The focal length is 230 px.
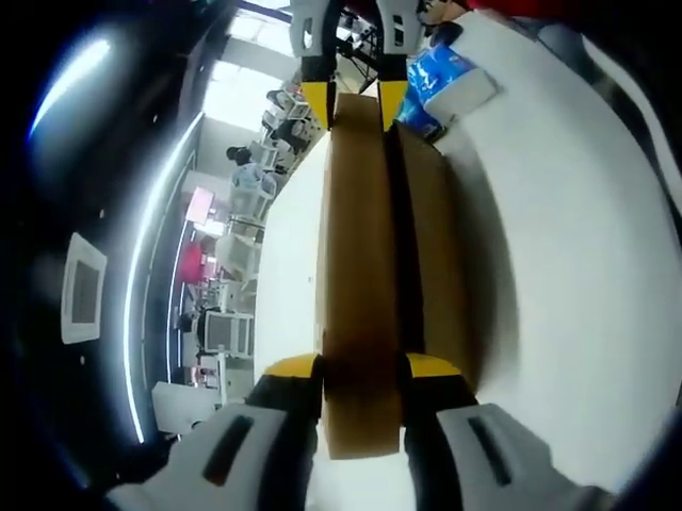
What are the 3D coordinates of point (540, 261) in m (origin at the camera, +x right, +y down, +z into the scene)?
(0.167, 0.002, 0.154)

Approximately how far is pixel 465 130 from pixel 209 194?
11.966ft

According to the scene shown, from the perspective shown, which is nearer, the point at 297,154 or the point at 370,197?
the point at 370,197

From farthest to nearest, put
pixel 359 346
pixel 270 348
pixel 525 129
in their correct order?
pixel 270 348
pixel 525 129
pixel 359 346

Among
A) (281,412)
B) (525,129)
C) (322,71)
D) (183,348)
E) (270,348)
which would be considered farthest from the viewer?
(183,348)

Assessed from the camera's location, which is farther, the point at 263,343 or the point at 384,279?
the point at 263,343

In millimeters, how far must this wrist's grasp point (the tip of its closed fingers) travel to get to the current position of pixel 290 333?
492

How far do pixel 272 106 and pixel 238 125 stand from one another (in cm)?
128.0

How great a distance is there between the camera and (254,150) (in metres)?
2.944

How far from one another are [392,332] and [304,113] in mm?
3992

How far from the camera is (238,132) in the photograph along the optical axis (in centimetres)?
396.5

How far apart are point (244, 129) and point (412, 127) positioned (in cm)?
521.9

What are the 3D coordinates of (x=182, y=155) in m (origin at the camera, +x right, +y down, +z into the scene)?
(-3.797, -2.258, 3.449)

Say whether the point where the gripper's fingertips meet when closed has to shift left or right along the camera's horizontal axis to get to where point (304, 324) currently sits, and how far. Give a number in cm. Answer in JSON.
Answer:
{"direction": "left", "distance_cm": 11.8}

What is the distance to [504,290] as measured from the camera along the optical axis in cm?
18.0

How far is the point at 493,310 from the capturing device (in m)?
0.185

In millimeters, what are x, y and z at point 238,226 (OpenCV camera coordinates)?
(-1799, -500, 3080)

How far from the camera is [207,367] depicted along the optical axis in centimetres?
307.7

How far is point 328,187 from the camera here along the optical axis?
0.461ft

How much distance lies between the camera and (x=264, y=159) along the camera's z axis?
121.57 inches

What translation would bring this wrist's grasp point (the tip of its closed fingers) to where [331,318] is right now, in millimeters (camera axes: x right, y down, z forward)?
(-10, -20, -12)

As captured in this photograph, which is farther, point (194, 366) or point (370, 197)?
point (194, 366)

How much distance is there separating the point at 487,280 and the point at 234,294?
2979 millimetres

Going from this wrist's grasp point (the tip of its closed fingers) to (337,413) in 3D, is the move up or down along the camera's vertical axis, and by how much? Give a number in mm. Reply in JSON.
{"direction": "down", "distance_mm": 29}

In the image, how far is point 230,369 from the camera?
92.52 inches

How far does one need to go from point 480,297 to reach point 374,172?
0.159 metres

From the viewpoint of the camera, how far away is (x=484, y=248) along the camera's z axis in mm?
207
